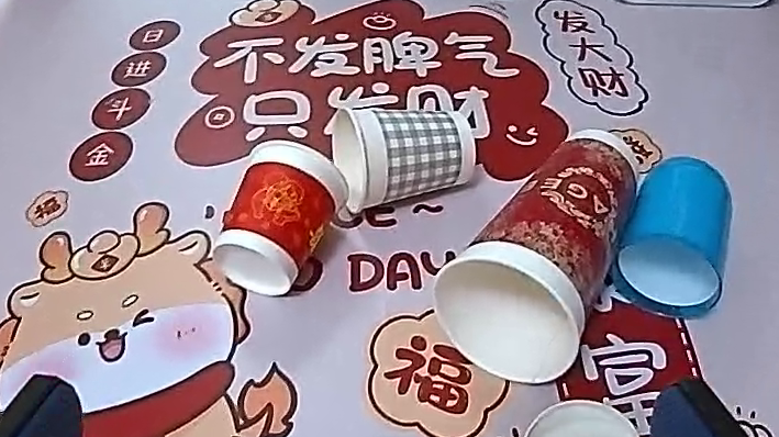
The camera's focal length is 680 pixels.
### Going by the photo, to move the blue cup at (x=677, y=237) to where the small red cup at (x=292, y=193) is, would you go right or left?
left

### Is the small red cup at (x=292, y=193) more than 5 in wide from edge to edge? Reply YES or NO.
NO

